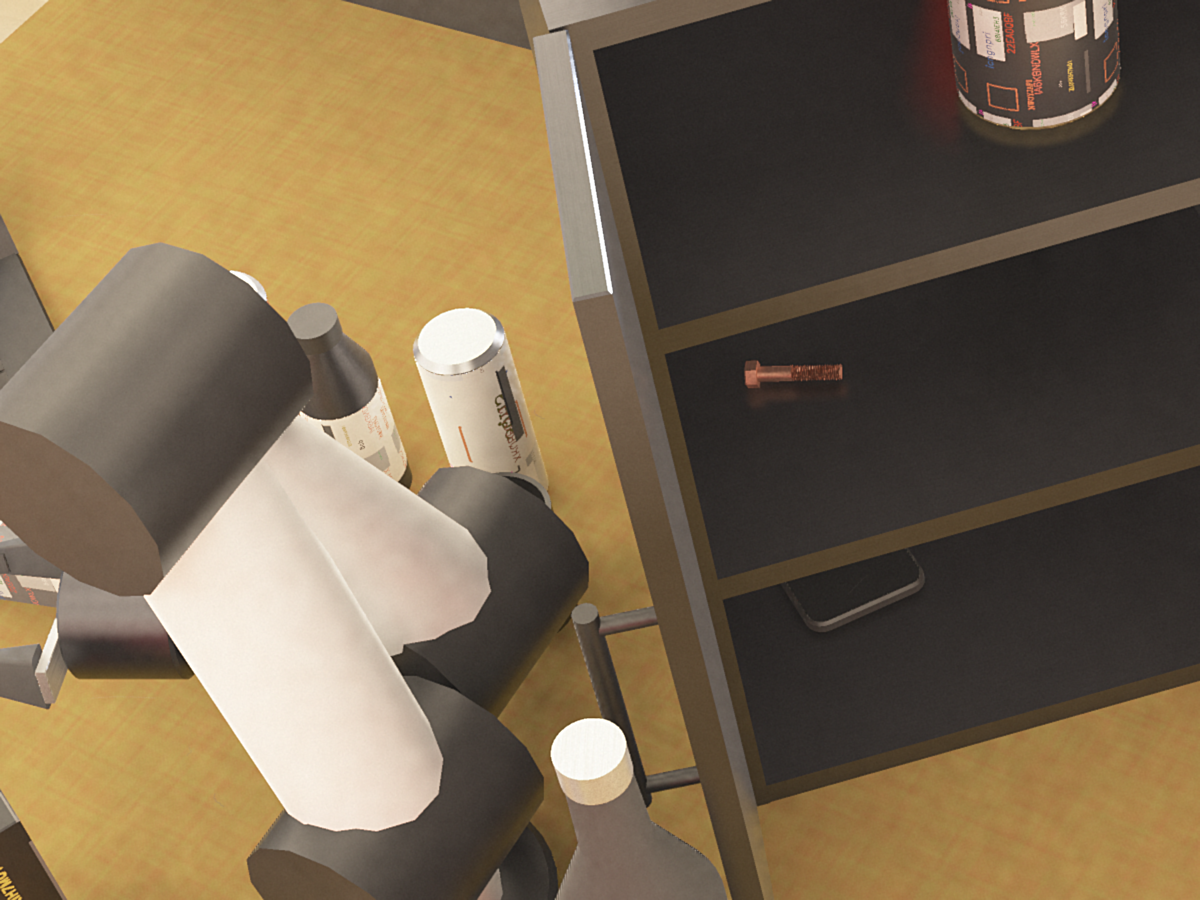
distance between the bolt @ [788, 373] and the bottle @ [348, 392]:
0.3 m
nearer to lens (point [393, 571] / the bottle @ [348, 392]):
Point [393, 571]
which farther point [875, 475] or the can @ [477, 394]:
The can @ [477, 394]
the bolt @ [788, 373] distance from lens:
1.3 m
